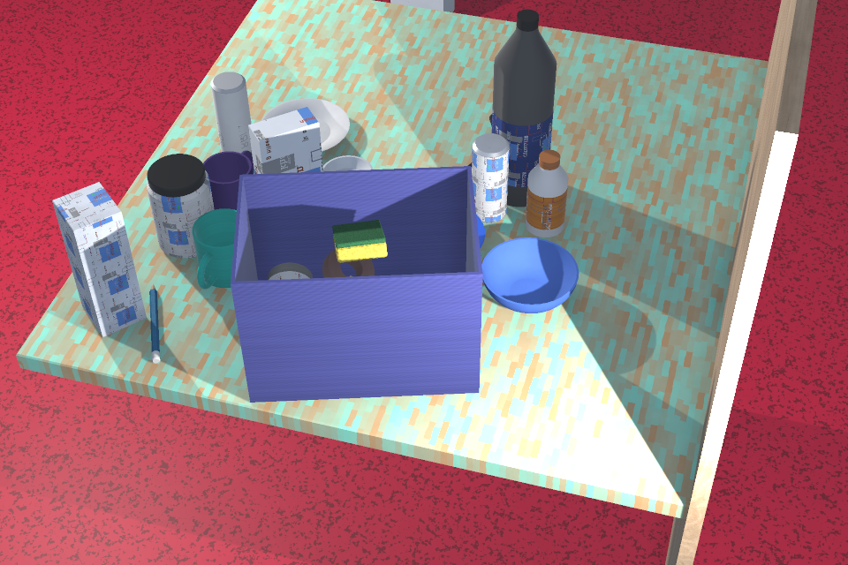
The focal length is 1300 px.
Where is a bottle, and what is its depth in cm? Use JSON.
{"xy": [524, 101], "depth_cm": 182.6}
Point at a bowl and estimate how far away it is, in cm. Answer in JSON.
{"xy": [529, 274], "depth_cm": 185.8}
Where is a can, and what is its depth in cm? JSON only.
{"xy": [490, 176], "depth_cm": 187.3}
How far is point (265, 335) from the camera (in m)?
1.614
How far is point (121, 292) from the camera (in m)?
1.757
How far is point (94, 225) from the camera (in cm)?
166.0
